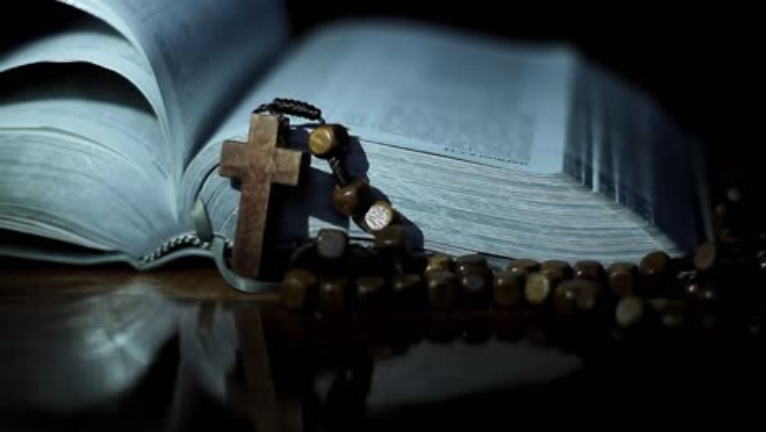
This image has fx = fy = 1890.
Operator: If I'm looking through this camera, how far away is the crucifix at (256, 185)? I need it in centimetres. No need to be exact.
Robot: 48 centimetres
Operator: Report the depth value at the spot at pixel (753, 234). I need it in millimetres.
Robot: 523 millimetres
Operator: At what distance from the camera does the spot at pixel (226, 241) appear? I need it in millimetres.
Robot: 491 millimetres
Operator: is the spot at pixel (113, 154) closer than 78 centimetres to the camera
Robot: yes
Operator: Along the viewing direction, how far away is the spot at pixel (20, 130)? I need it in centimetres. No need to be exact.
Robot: 50 centimetres
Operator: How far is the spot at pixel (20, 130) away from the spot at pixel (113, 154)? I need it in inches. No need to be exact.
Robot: 1 inch
